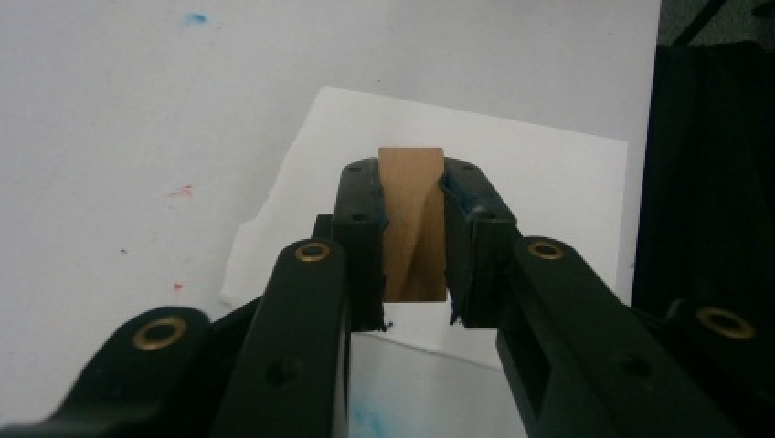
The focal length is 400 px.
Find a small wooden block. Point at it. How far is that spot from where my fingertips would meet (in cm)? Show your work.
Where the fingertips would meet: pixel (405, 202), depth ≈ 10.8 cm
Small wooden block: pixel (412, 219), depth ≈ 10.0 cm
Ahead = object depth - fingertip depth = 10.0 - 10.8 = -0.8 cm
Right of the fingertips ≈ 0.1 cm
Down from the fingertips ≈ 0.5 cm
Distance = sqrt(ahead^2 + right^2 + down^2) = sqrt((-0.8)^2 + 0.1^2 + 0.5^2) = 0.9 cm
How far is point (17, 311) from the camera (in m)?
0.170
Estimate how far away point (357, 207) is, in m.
0.084
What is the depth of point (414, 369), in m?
0.154
